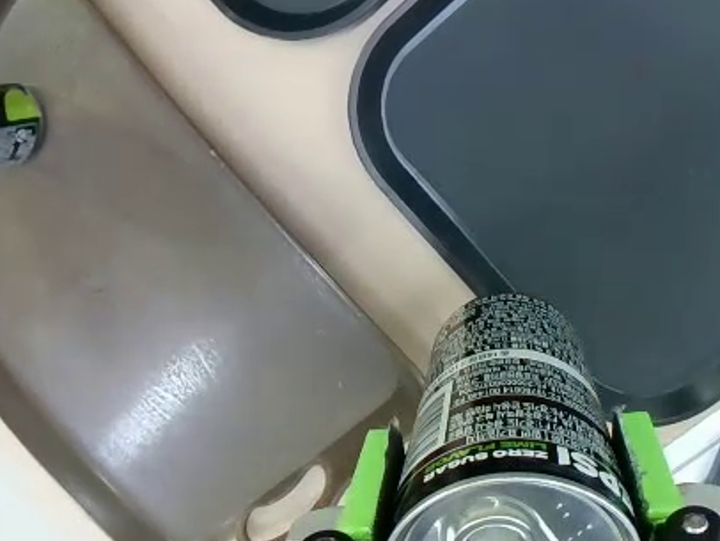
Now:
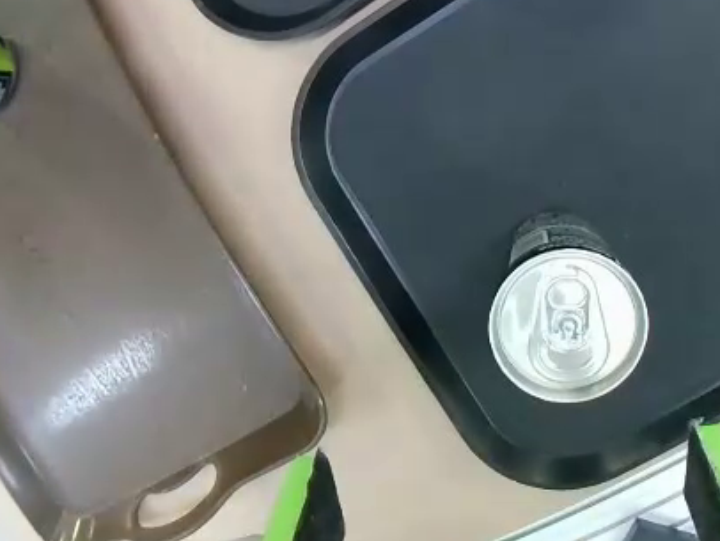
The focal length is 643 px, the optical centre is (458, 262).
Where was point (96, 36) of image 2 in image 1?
[123, 64]
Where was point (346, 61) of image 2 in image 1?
[394, 43]
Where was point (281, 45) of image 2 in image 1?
[320, 41]
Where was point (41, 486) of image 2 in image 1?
[140, 521]
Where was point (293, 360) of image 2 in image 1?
[385, 347]
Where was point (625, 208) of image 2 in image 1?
[684, 145]
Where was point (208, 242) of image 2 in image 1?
[279, 247]
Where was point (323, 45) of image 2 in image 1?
[367, 33]
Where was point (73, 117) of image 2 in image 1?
[114, 149]
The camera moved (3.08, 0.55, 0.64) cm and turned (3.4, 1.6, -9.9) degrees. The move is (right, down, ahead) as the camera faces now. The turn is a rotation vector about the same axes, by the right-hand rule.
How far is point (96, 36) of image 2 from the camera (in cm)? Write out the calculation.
Match in image 1: (123, 64)
Lens distortion: too large to triangulate
Depth by eye ~ 31.7 cm
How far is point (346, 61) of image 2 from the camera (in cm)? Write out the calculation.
Match in image 1: (394, 43)
Lens distortion: too large to triangulate
Depth by eye ~ 30.5 cm
